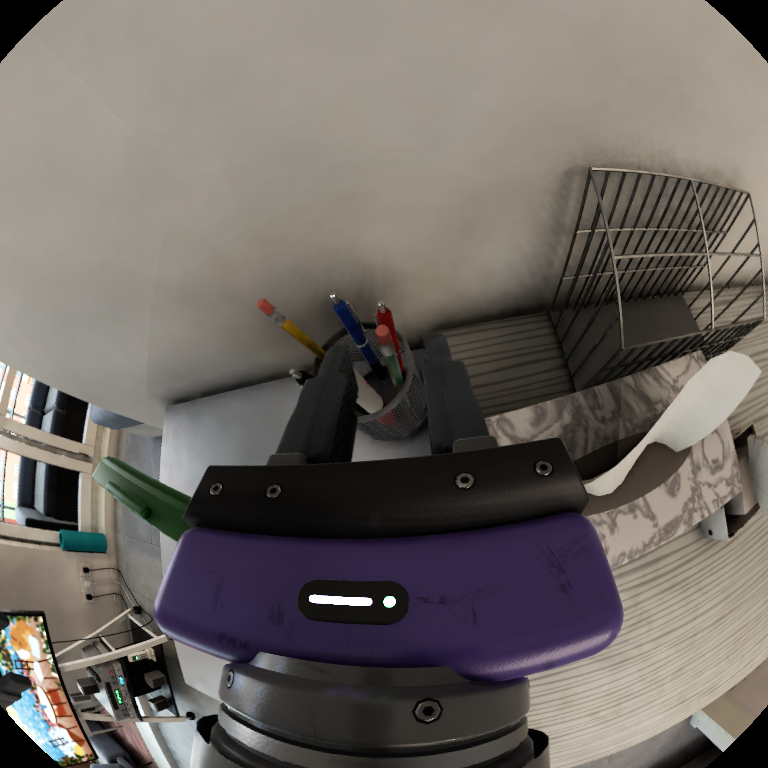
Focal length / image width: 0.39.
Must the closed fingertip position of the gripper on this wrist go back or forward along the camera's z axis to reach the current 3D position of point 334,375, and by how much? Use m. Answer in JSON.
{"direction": "back", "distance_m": 0.029}

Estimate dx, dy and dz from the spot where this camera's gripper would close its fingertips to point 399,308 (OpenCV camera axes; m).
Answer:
(0.012, -0.058, 0.117)

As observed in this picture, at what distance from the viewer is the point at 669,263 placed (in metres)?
0.20

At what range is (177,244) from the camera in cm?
16.1

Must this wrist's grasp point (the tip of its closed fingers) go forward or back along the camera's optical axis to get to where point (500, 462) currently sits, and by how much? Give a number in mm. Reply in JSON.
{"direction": "back", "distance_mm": 92}

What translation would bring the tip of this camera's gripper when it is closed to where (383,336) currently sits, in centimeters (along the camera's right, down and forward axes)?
(-0.3, -1.2, -1.1)

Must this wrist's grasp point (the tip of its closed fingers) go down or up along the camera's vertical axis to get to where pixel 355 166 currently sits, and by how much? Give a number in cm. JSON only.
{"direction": "up", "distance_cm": 11.0}

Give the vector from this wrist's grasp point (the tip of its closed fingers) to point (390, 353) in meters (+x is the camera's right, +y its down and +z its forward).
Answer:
(0.001, -0.005, 0.007)

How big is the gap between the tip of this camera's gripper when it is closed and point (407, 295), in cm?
12.1

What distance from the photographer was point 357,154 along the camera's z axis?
13.0 centimetres

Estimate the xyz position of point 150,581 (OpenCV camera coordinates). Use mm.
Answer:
(-1308, 1106, 1068)

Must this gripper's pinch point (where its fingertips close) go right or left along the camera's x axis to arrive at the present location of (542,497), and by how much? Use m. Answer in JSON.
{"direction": "right", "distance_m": 0.029}

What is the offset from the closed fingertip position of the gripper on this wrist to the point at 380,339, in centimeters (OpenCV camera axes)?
(-0.4, -1.1, -0.9)

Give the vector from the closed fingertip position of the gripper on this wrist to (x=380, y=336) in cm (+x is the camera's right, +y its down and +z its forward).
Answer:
(-0.4, -1.2, -1.1)

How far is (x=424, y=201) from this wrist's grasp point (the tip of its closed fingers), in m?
0.11

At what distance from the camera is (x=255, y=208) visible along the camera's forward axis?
15.2 cm

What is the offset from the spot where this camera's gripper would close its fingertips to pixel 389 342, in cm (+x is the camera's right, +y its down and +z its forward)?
(0.0, -1.0, -0.4)

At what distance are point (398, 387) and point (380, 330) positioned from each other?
82 mm
